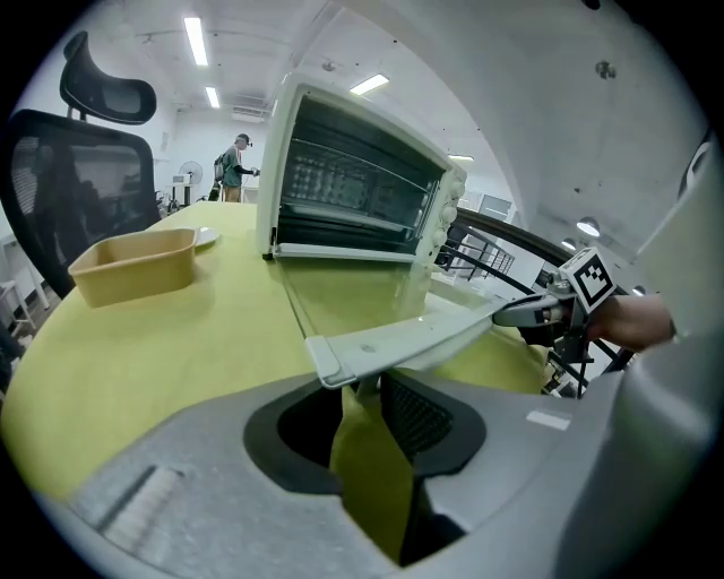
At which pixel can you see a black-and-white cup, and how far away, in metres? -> The camera can't see the black-and-white cup from here.
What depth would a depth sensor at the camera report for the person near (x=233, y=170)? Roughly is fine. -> Maybe 1.90m.
